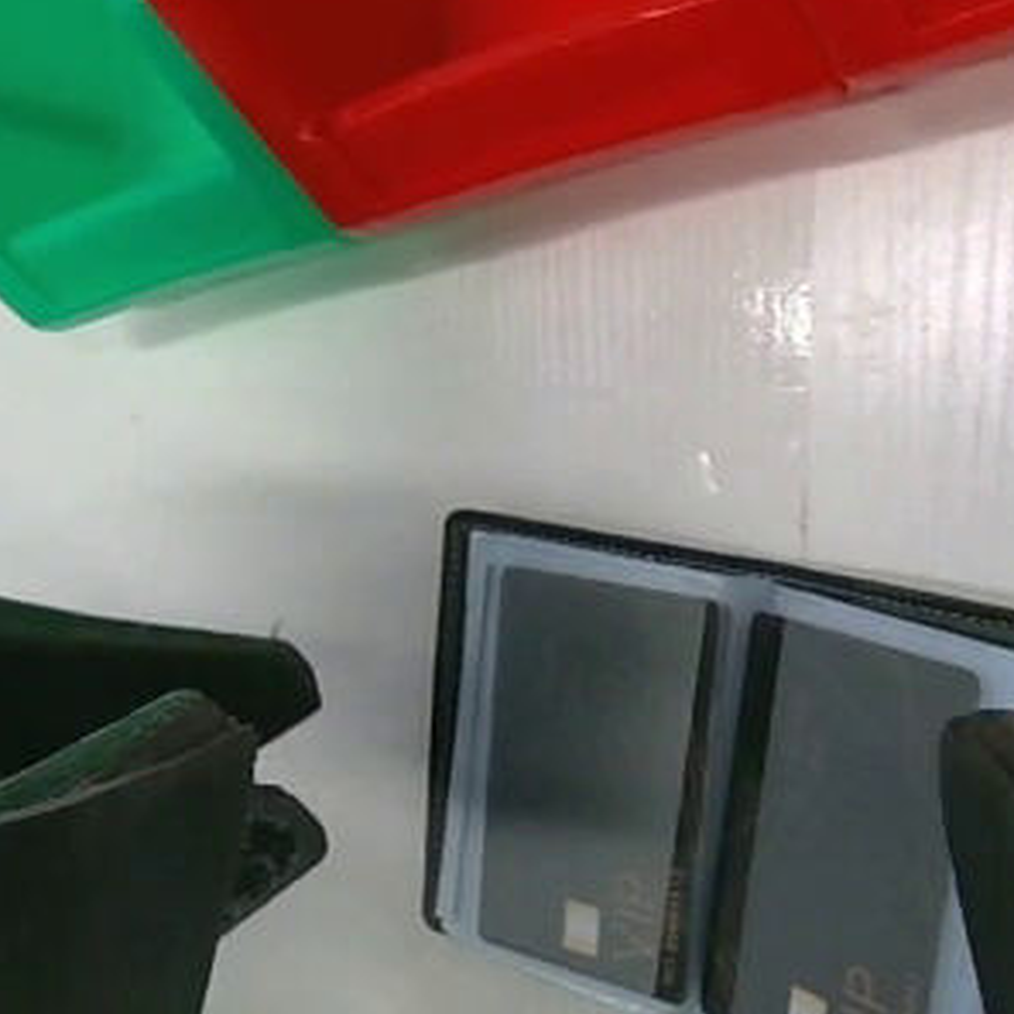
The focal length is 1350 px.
Question: To get the black credit card @ <834, 912> more centred, should the arm rotate the camera a bit right?
(1) no
(2) yes
Answer: 2

Question: To shift the view from the black credit card @ <834, 912> toward the dark grey credit card @ <604, 666>, should the camera pan left or right?
(1) right
(2) left
Answer: 2

